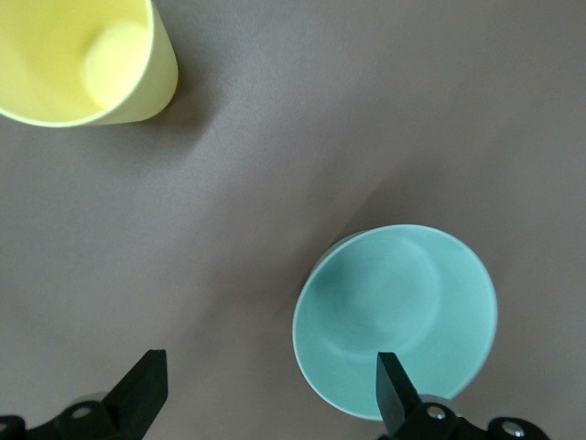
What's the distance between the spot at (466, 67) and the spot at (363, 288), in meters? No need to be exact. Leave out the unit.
0.15
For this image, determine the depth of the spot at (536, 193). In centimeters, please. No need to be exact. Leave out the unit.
24
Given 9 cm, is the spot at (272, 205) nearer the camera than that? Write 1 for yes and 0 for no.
0
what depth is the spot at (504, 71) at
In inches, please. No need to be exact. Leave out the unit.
9
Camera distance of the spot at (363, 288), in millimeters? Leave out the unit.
240
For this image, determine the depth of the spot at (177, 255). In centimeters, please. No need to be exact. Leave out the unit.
22
